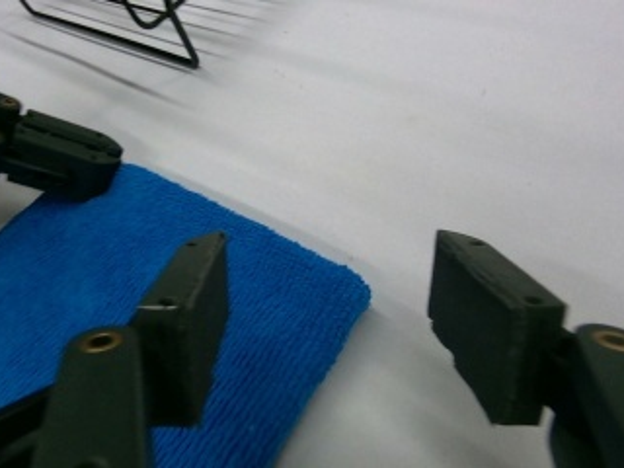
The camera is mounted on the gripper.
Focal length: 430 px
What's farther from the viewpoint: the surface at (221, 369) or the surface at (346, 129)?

The surface at (346, 129).

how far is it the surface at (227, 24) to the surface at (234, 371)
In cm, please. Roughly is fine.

22 centimetres.

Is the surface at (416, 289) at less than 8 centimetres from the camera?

No.

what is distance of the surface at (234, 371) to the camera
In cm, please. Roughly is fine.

11 centimetres.

